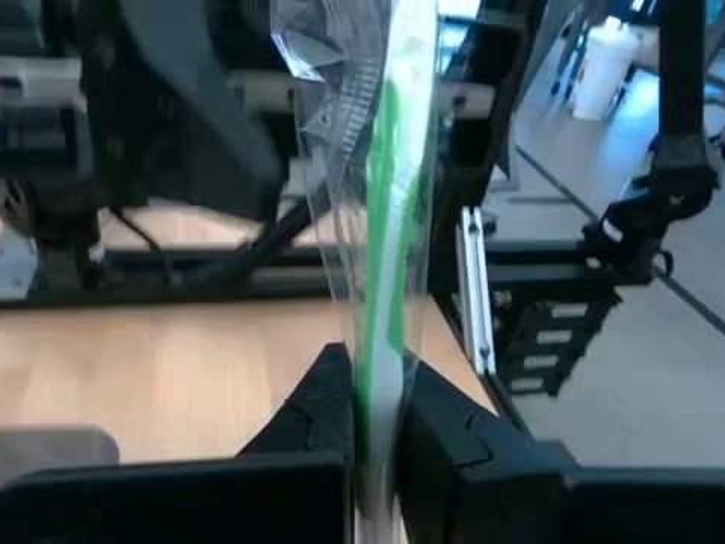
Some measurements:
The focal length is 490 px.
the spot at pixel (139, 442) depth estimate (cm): 33.9
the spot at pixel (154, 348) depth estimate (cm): 40.9
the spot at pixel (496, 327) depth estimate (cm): 58.6
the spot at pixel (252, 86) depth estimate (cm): 15.1
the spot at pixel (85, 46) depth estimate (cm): 11.5
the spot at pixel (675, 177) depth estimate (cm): 50.7
